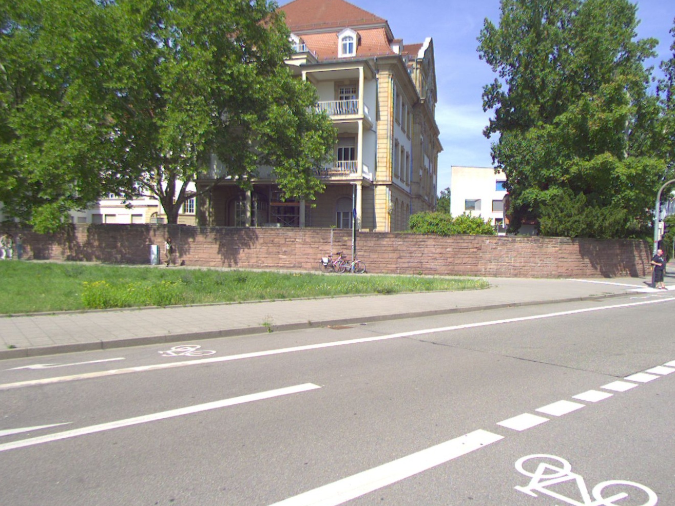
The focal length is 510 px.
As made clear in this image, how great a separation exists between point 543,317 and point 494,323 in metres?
1.91

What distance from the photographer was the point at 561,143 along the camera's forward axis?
36.5 metres

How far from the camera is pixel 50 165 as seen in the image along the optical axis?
85.7 feet

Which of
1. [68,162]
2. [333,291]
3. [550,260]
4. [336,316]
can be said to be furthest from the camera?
[550,260]

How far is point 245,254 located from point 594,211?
64.1 feet

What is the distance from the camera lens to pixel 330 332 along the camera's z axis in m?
9.71

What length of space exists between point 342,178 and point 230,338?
29135mm

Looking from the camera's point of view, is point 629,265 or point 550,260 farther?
point 629,265

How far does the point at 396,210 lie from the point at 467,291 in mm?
26101

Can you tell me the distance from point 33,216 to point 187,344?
28370 mm

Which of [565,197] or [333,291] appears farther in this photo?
[565,197]

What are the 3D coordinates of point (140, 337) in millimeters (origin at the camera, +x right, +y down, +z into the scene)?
(-3215, 1328, 8377)

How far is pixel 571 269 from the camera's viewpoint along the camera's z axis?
2924 cm

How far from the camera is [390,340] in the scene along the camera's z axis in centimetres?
893

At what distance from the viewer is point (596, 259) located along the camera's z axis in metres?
30.0

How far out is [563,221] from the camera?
95.5 ft

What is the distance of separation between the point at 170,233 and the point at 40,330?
72.7 feet

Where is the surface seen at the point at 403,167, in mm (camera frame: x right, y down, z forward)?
(5942, -7479, 45994)

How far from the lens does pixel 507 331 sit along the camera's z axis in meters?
10.0

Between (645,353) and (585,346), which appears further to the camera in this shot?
(585,346)

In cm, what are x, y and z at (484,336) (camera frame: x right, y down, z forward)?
(272, 148, 932)

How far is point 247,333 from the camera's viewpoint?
9440 mm

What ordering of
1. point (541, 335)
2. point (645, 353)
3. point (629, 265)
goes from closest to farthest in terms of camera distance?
point (645, 353) → point (541, 335) → point (629, 265)
